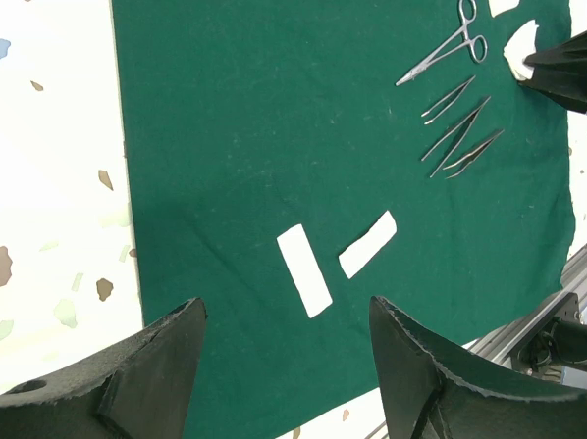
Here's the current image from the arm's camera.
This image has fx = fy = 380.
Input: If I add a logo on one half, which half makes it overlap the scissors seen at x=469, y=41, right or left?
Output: Right
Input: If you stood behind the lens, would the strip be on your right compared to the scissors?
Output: No
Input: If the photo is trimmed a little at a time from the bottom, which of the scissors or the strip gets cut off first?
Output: The strip
